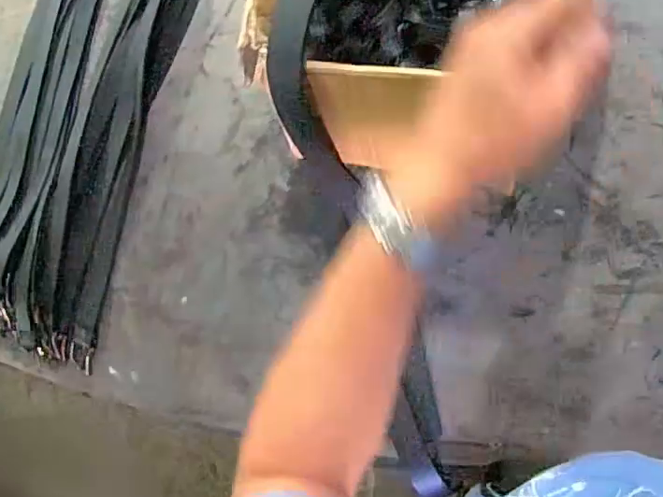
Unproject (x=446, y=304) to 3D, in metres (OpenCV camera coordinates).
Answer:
(0.121, 0.060, 0.601)

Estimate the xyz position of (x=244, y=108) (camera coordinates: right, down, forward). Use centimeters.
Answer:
(-11.9, -18.0, 74.1)

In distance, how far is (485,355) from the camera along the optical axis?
58.3 cm

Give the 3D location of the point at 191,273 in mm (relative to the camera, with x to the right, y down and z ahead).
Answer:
(-187, 34, 749)

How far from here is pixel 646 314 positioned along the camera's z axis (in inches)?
20.74

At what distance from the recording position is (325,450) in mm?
341

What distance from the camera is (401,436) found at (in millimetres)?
598

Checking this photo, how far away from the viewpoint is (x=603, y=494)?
36.8 centimetres

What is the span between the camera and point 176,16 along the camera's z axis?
789 mm

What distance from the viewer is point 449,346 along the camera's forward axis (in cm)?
59.6

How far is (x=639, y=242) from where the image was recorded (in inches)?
21.17

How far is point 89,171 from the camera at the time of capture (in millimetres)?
791
